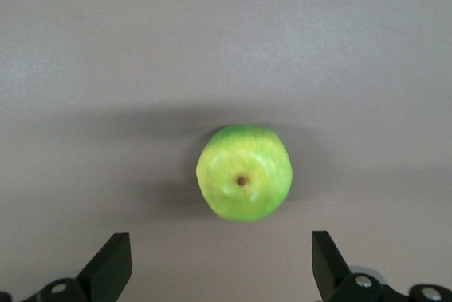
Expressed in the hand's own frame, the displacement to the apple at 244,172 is 1.3 cm to the right, 1.7 cm up and 6.8 cm forward.
